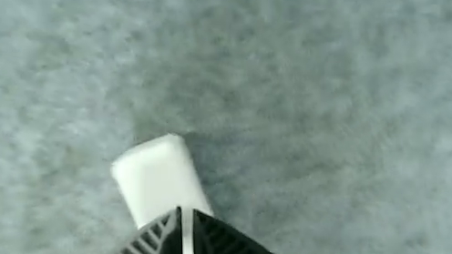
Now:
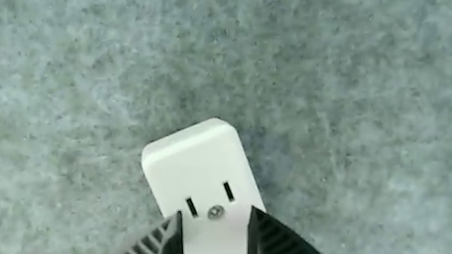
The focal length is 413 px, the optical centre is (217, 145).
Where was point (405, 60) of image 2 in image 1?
[429, 22]
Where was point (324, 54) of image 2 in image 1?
[351, 31]
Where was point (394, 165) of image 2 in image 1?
[440, 122]
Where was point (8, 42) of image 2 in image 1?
[69, 79]
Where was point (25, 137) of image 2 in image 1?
[97, 160]
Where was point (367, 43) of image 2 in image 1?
[389, 13]
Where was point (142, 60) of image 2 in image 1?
[186, 71]
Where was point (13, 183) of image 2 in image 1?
[92, 203]
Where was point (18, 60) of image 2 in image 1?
[80, 93]
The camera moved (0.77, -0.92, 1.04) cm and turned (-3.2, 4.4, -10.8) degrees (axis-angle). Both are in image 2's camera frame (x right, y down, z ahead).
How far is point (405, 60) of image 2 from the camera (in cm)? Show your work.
In image 1: (429, 22)
Lens distortion: small
Without the rotation = (429, 22) rotated by (3.2, -4.4, 10.8) degrees = (414, 40)
Shift in y = 40 - 60 = -20 px
Pixels from centre = 40 - 145 = -105 px
Depth = (focal length * move down - pixels from centre * move ahead) / shift = (413 * (-0.92) - (-105) * 1.04) / (-20) = (-379.96 - (-109.2)) / (-20) = -270.76 / (-20) = 13.5 cm
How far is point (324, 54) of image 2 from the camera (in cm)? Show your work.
In image 1: (351, 31)
Lens distortion: small
Without the rotation = (351, 31) rotated by (3.2, -4.4, 10.8) degrees = (339, 33)
Shift in y = 33 - 54 = -21 px
Pixels from centre = 33 - 145 = -112 px
Depth = (focal length * move down - pixels from centre * move ahead) / shift = (413 * (-0.92) - (-112) * 1.04) / (-21) = (-379.96 - (-116.48)) / (-21) = -263.48 / (-21) = 12.5 cm
